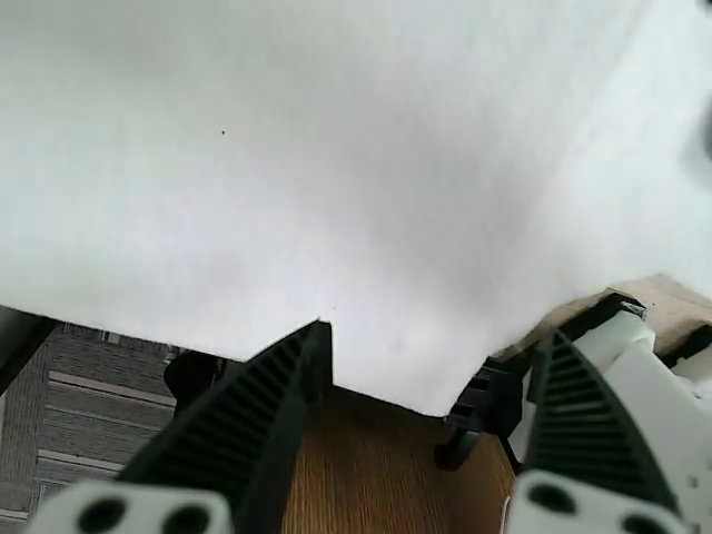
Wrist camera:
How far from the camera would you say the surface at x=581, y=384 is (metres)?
0.102 m
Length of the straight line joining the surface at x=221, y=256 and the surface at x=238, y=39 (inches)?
3.0 in
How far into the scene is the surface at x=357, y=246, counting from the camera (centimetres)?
19.8 cm
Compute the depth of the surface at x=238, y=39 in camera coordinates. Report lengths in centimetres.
16.1 cm
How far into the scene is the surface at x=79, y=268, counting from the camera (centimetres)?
19.1 cm
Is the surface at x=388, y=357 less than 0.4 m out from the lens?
yes
